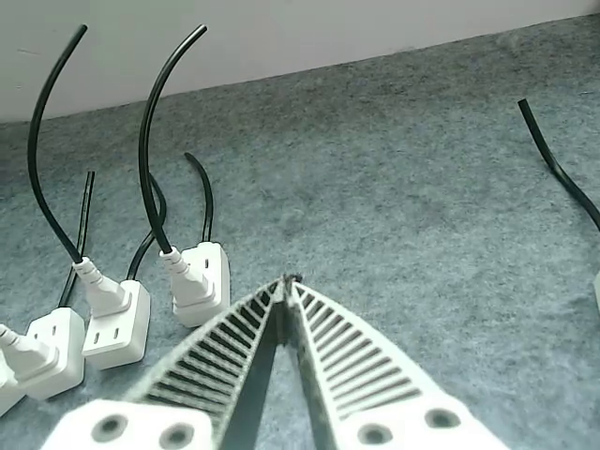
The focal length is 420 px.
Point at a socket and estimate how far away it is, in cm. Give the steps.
Location: (115, 337)
Edges: (90, 321), (147, 329)
Apparent size = √((147 - 90)² + (329 - 321)²) = 58 px
Real size ≈ 3.3 cm
Depth = focal length × real size / apparent size = 420 × 3.3 / 58 = 23.9 cm
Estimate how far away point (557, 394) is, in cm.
18.9
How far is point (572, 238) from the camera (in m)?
0.24
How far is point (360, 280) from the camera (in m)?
0.25
